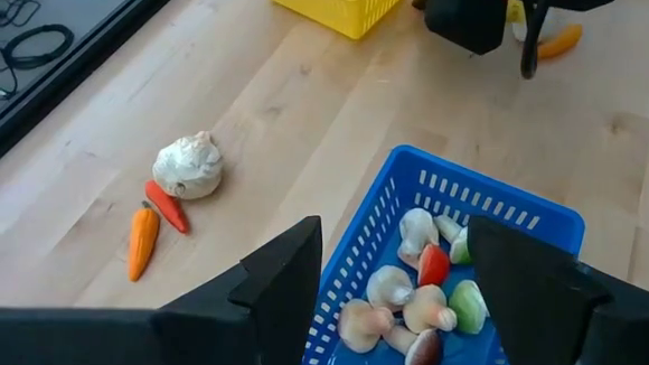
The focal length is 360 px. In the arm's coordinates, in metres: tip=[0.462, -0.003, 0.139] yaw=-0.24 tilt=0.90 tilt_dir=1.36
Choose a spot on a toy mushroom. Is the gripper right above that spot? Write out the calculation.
Toy mushroom: at (366, 321)
Where the gripper would land: (387, 312)
Gap right in the image ≈ -0.012 m
Gap up in the image ≈ -0.005 m
Image right, in the arm's axes = (cos(yaw), sin(yaw)) = (cos(-0.24), sin(-0.24)) = (0.971, -0.238)
Image up, in the arm's axes = (-sin(yaw), cos(yaw)) = (0.238, 0.971)
Move = gap right * image right + gap up * image up = -0.012 * (0.971, -0.238) + (-0.005) * (0.238, 0.971) = (-0.013, -0.002) m
New position = tip + move = (0.462, -0.003) + (-0.013, -0.002) = (0.449, -0.005) m
Length of the move = sqrt((-0.013)^2 + (-0.002)^2) = 0.013 m
Lined up (within 0.02 m)? 0.013 < 0.02, so yes
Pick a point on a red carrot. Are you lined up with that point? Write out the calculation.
Red carrot: at (168, 204)
Where the gripper would land: (387, 312)
Gap right in the image ≈ -0.158 m
Gap up in the image ≈ 0.080 m
Image right, in the arm's axes = (cos(yaw), sin(yaw)) = (cos(-0.24), sin(-0.24)) = (0.971, -0.238)
Image up, in the arm's axes = (-sin(yaw), cos(yaw)) = (0.238, 0.971)
Move = gap right * image right + gap up * image up = -0.158 * (0.971, -0.238) + 0.080 * (0.238, 0.971) = (-0.134, 0.115) m
New position = tip + move = (0.462, -0.003) + (-0.134, 0.115) = (0.328, 0.112) m
Length of the move = sqrt((-0.134)^2 + 0.115^2) = 0.177 m
Lined up (within 0.02 m)? 0.177 >= 0.02, so no
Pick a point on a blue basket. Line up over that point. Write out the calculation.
Blue basket: at (421, 181)
Where the gripper would land: (387, 312)
Gap right in the image ≈ 0.024 m
Gap up in the image ≈ 0.078 m
Image right, in the arm's axes = (cos(yaw), sin(yaw)) = (cos(-0.24), sin(-0.24)) = (0.971, -0.238)
Image up, in the arm's axes = (-sin(yaw), cos(yaw)) = (0.238, 0.971)
Move = gap right * image right + gap up * image up = 0.024 * (0.971, -0.238) + 0.078 * (0.238, 0.971) = (0.042, 0.070) m
New position = tip + move = (0.462, -0.003) + (0.042, 0.070) = (0.504, 0.067) m
Length of the move = sqrt(0.042^2 + 0.070^2) = 0.082 m
Lined up to begin with (within 0.02 m)? 0.082 >= 0.02, so no
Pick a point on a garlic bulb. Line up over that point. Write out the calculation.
Garlic bulb: at (187, 165)
Where the gripper would land: (387, 312)
Gap right in the image ≈ -0.136 m
Gap up in the image ≈ 0.096 m
Image right, in the arm's axes = (cos(yaw), sin(yaw)) = (cos(-0.24), sin(-0.24)) = (0.971, -0.238)
Image up, in the arm's axes = (-sin(yaw), cos(yaw)) = (0.238, 0.971)
Move = gap right * image right + gap up * image up = -0.136 * (0.971, -0.238) + 0.096 * (0.238, 0.971) = (-0.109, 0.126) m
New position = tip + move = (0.462, -0.003) + (-0.109, 0.126) = (0.353, 0.123) m
Length of the move = sqrt((-0.109)^2 + 0.126^2) = 0.167 m
Lined up to begin with (within 0.02 m)? 0.167 >= 0.02, so no
